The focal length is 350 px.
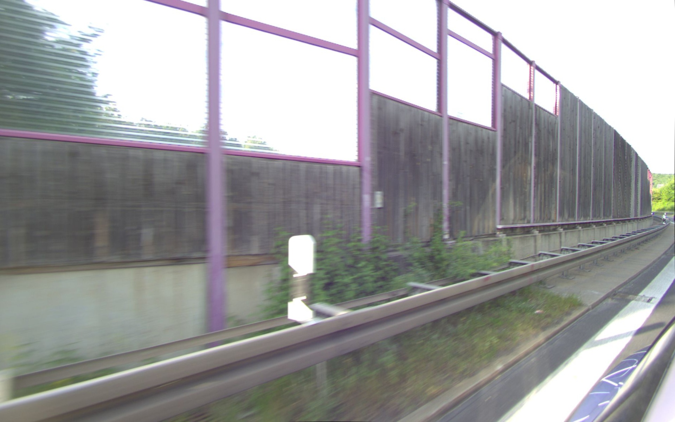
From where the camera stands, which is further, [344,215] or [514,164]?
[514,164]

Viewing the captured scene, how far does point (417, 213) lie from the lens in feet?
18.2

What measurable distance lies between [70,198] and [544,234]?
9521 mm

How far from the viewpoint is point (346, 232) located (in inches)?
181

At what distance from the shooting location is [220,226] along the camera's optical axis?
3.87 m

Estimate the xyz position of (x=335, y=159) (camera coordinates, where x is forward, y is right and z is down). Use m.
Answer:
(4.58, 0.04, -0.60)

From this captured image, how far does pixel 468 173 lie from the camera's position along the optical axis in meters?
6.51

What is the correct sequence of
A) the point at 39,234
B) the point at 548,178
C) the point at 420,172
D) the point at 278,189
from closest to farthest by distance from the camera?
the point at 39,234 < the point at 278,189 < the point at 420,172 < the point at 548,178

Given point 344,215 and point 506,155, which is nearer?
point 344,215

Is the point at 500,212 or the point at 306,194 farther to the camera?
the point at 500,212

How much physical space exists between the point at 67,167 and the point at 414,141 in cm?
439

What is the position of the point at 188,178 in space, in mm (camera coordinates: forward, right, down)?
(3758, -1550, -295)

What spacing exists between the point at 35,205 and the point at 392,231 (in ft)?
13.3

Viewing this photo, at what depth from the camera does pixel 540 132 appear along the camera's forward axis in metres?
8.83

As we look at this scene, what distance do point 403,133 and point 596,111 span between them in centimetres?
1162

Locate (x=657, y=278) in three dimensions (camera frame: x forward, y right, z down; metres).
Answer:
(7.66, 7.11, 1.51)

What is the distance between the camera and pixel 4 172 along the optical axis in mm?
2987

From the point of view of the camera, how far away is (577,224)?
11.2 meters

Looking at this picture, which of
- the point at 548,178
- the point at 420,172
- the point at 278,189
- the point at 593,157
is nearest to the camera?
the point at 278,189

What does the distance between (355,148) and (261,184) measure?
1.45 meters

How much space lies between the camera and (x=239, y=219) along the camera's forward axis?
3.94 m

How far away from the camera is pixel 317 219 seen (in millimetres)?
4450

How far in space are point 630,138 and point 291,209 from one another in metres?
21.3
